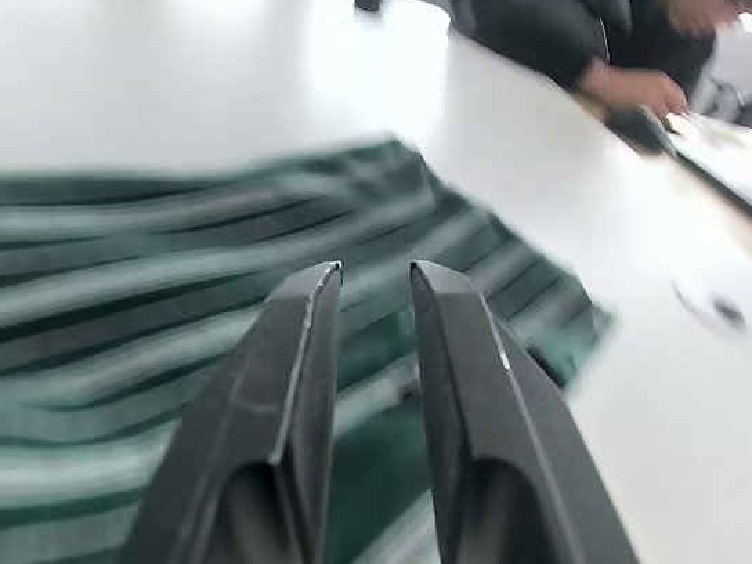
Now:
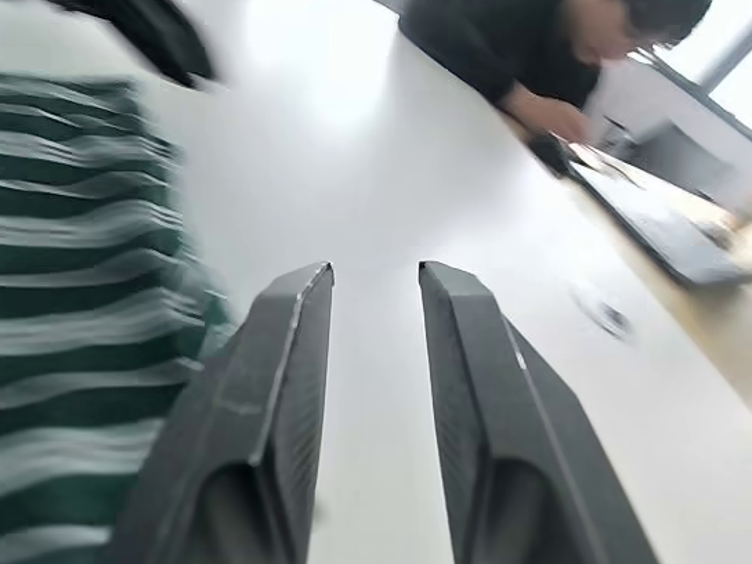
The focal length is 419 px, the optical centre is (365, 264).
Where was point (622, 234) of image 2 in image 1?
[736, 212]
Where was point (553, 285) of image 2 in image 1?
[647, 280]
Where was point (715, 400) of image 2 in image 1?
out of view
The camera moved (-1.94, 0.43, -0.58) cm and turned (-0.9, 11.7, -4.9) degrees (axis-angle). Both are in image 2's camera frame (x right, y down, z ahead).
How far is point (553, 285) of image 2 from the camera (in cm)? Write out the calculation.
Same point in image 1: (647, 280)
Lens distortion: small
With the camera's turn undone = (647, 280) rotated by (0.9, -11.7, 4.9) degrees = (534, 290)
Shift in x = 534 - 553 = -19 px
Pixels from centre = 534 - 365 = 169 px
Depth = (focal length * move right - pixels from centre * move ahead) / shift = (419 * (-1.94) - 169 * (-0.58)) / (-19) = (-812.86 - (-98.02)) / (-19) = -714.84 / (-19) = 37.6 cm
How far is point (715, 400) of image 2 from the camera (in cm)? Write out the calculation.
Same point in image 1: out of view, so can't triangulate
Depth by eye: about 36.0 cm
